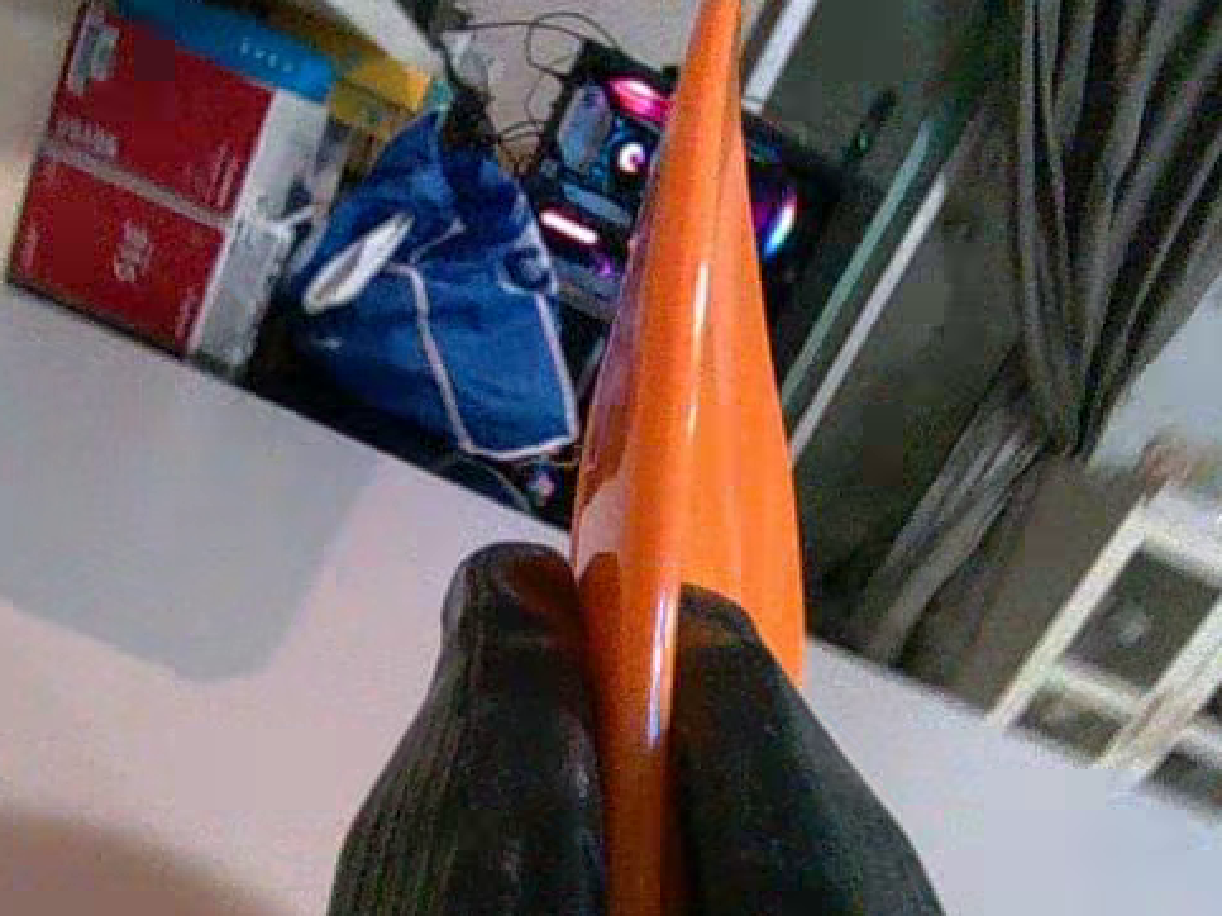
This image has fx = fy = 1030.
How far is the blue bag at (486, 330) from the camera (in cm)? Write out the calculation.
True size ~ 26.1 cm
Opposite edges: (337, 205), (575, 406)
Size in the image = sqrt((575 - 337)**2 + (406 - 205)**2) = 312 px
Depth = focal length * true size / size in the image = 1030 * 26.1 / 312 = 86.2 cm
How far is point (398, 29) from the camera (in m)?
0.83
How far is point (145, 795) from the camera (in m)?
0.33
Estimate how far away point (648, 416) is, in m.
0.07
